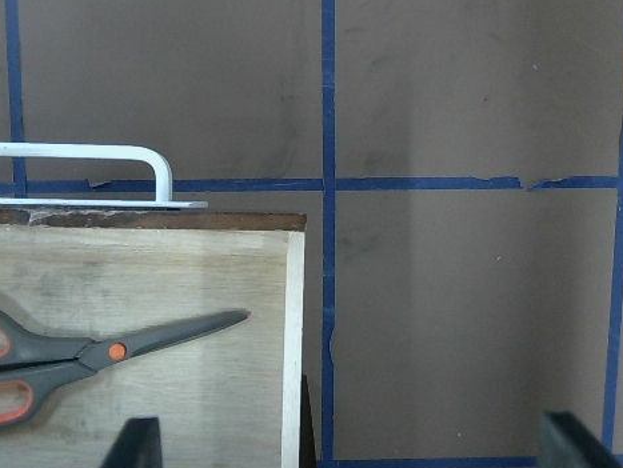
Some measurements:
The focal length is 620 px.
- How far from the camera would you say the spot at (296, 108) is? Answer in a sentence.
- The spot at (296, 108) has a depth from the camera of 18.9 in.
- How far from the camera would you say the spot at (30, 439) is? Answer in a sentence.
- The spot at (30, 439) has a depth from the camera of 15.2 in.
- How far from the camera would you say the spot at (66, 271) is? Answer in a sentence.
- The spot at (66, 271) has a depth from the camera of 14.9 in.
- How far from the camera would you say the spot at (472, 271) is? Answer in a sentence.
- The spot at (472, 271) has a depth from the camera of 20.0 in.
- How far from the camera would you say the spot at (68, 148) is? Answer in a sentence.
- The spot at (68, 148) has a depth from the camera of 13.2 in.
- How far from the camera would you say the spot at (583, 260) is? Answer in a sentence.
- The spot at (583, 260) has a depth from the camera of 20.1 in.
